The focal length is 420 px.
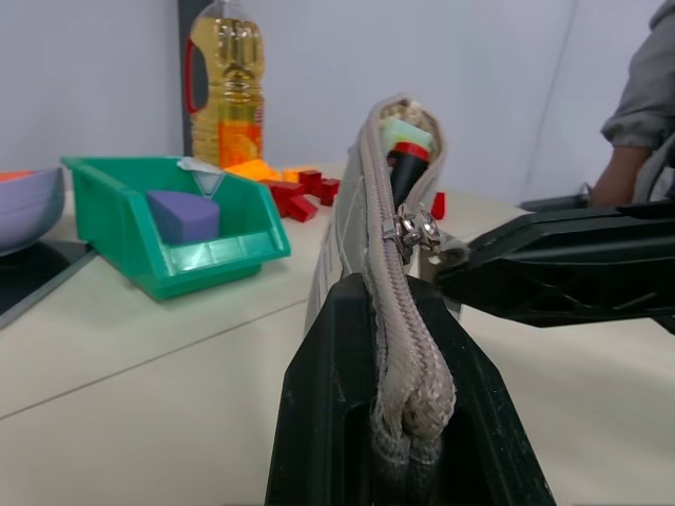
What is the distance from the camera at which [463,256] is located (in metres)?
0.099

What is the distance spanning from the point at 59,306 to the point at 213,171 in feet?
0.558

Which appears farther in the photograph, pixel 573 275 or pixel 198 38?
pixel 198 38

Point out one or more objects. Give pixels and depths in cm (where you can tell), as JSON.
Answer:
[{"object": "highlighter", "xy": [405, 135]}, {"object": "red marker", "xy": [409, 168], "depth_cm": 12.6}]

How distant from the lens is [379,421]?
0.057 metres

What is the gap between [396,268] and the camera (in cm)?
7.8

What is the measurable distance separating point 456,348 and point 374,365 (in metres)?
0.013

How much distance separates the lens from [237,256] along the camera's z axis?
0.316 metres

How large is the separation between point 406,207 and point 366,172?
0.054 ft

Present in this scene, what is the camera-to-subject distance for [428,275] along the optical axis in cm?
9.6

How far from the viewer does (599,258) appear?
10.0cm

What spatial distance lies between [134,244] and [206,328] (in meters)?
0.076

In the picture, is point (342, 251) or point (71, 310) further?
point (71, 310)

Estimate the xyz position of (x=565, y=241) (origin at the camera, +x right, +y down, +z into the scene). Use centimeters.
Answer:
(5.7, -0.3, 10.3)

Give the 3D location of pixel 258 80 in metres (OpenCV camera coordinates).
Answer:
(-0.102, -0.228, 0.539)

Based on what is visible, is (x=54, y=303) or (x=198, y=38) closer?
(x=54, y=303)

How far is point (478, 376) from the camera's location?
0.201 feet

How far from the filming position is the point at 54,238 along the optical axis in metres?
0.377
